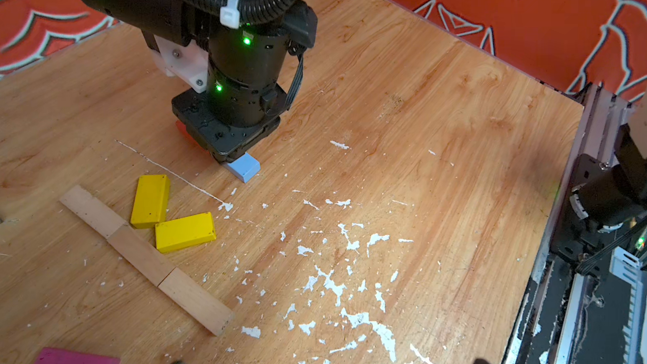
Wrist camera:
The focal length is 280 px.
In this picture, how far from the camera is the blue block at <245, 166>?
About 35 cm.
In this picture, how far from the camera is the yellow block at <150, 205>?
About 32 cm.
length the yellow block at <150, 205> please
6 cm.
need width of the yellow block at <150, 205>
Best guess: 4 cm.
